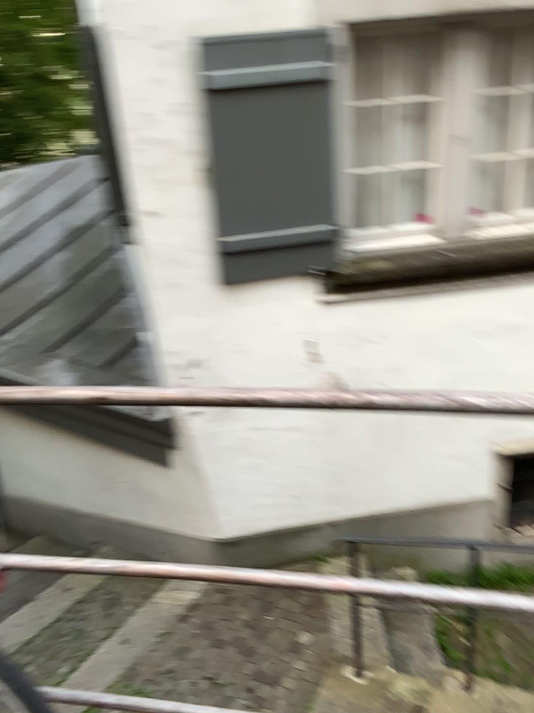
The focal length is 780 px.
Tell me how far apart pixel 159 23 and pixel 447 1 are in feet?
4.45

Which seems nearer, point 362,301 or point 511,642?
point 362,301

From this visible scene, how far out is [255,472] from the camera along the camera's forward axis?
15.3 feet

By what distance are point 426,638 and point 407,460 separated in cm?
103

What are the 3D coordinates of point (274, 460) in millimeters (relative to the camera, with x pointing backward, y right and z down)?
(-4617, 43, 613)

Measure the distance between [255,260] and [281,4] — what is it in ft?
4.01

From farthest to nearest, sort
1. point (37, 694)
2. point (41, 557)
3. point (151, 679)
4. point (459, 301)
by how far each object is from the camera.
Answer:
point (459, 301)
point (151, 679)
point (41, 557)
point (37, 694)

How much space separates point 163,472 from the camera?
15.9 feet

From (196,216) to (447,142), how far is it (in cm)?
142

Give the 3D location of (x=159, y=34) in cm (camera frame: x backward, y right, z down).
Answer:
(-363, -50, -148)

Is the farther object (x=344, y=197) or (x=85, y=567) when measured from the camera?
(x=344, y=197)

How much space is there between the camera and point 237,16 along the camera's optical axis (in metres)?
3.65

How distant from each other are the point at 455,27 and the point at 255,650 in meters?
3.49

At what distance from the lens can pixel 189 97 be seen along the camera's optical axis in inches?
147

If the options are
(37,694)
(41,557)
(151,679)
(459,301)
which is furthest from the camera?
(459,301)

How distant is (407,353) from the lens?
176 inches

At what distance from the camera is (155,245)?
4.10 m

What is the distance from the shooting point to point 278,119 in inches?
151

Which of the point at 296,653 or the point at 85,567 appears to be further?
the point at 296,653

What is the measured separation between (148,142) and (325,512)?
2488 millimetres

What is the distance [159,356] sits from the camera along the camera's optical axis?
4374 mm

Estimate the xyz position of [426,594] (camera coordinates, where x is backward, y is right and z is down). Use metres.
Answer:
(-1.18, 0.24, 0.36)

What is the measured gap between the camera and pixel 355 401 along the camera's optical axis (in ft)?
3.54
